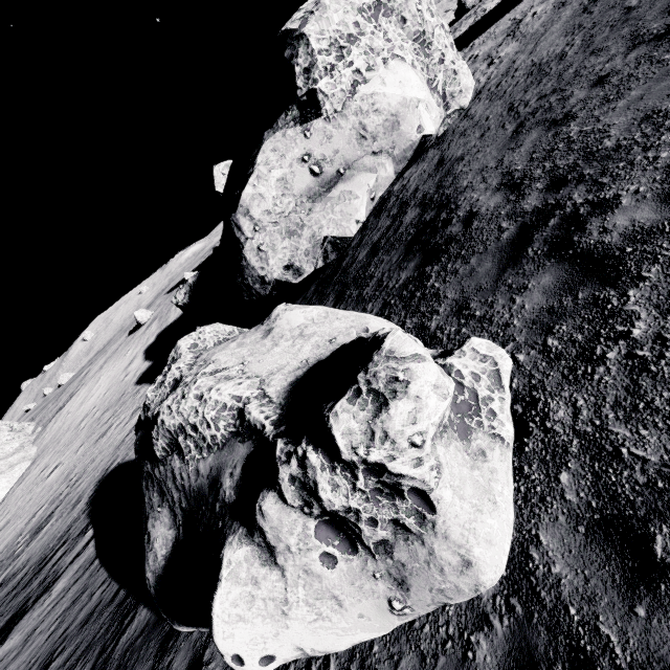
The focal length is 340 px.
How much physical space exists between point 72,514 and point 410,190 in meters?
24.4

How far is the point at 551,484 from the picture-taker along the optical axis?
107 inches

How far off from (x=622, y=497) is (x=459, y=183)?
944 centimetres

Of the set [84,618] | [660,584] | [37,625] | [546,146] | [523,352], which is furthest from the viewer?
[37,625]

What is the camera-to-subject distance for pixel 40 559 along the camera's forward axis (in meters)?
16.7

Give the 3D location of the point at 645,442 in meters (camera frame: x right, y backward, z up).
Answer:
(2.27, -2.46, -0.79)

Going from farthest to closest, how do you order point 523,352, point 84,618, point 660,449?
point 84,618, point 523,352, point 660,449

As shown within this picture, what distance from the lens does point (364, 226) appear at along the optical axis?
1547cm

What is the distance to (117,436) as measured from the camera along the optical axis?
24859mm

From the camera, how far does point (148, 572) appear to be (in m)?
4.67

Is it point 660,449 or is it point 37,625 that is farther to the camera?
point 37,625

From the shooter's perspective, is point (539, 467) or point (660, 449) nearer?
point (660, 449)

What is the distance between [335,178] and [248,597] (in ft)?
45.8

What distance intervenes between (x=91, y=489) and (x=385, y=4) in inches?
1107

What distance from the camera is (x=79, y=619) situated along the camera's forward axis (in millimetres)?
8930

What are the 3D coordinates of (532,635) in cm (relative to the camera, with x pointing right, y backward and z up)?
(128, -218, -196)

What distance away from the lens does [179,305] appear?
20.5 metres

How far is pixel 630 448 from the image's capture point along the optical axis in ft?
8.18

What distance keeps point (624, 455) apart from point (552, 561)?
94cm

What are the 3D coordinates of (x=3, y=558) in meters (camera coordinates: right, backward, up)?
(-20.49, -20.72, -13.82)

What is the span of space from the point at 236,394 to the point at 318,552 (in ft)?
6.38

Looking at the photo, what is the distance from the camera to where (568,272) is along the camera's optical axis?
13.9 feet

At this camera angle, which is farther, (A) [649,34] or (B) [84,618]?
(B) [84,618]
